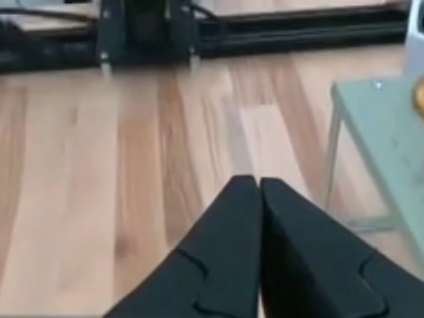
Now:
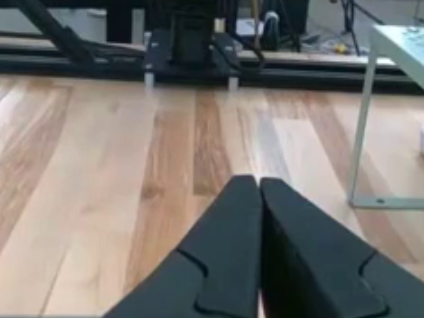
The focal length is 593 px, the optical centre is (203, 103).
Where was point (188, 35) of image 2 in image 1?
[140, 16]
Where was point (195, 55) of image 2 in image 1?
[151, 32]
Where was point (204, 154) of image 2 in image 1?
[172, 178]
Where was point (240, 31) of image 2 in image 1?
out of view
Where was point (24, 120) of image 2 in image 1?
out of view
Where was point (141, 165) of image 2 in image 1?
[110, 206]
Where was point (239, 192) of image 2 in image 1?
on the gripper
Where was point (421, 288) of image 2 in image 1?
on the gripper
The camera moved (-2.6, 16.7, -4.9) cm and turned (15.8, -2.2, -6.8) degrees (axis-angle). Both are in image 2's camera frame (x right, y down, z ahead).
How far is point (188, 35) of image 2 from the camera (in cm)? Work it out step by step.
Match in image 1: (140, 16)
Lens distortion: small
With the camera's turn undone = (140, 16) rotated by (-15.8, 2.2, 6.8) degrees = (164, 175)
Shift in y = 175 - 35 = 140 px
Pixels from centre = 175 - 103 = 72 px
Depth = (focal length * move down - pixels from centre * move ahead) / shift = (593 * 16.7 - 72 * (-4.9)) / 140 = (9903.1 - (-352.8)) / 140 = 10255.9 / 140 = 73.3 cm
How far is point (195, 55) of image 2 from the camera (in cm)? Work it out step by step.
Match in image 1: (151, 32)
Lens distortion: small
With the camera's turn undone = (151, 32) rotated by (-15.8, 2.2, 6.8) degrees = (173, 192)
Shift in y = 192 - 55 = 137 px
Pixels from centre = 192 - 103 = 89 px
Depth = (focal length * move down - pixels from centre * move ahead) / shift = (593 * 16.7 - 89 * (-4.9)) / 137 = (9903.1 - (-436.1)) / 137 = 10339.2 / 137 = 75.5 cm
